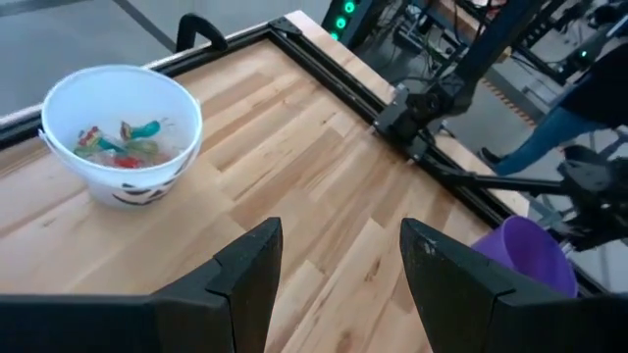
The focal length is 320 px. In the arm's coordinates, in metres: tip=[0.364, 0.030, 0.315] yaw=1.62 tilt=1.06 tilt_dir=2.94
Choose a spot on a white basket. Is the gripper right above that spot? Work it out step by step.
White basket: at (118, 127)
Going straight down, the gripper lands: below the picture
Offset right in the picture ≈ -0.163 m
Offset up in the picture ≈ 0.233 m
Picture right, in the arm's axes = (cos(yaw), sin(yaw)) = (cos(1.62), sin(1.62)) = (-0.049, 0.999)
Picture up, in the arm's axes = (-sin(yaw), cos(yaw)) = (-0.999, -0.049)
Move = offset right × picture right + offset up × picture up = -0.163 × (-0.049, 0.999) + 0.233 × (-0.999, -0.049) = (-0.225, -0.174) m
Goal = tip + move = (0.364, 0.030) + (-0.225, -0.174) = (0.139, -0.144) m
Distance to move = √((-0.225)² + (-0.174)²) = 0.284 m
Lined up (within 0.02 m)? 0.284 ≥ 0.02, so no
